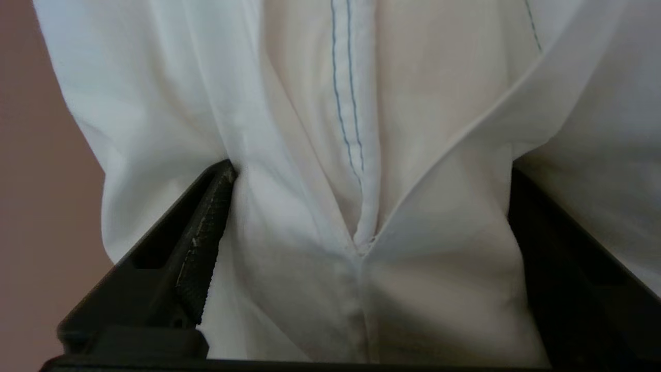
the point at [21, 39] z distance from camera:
73.9cm
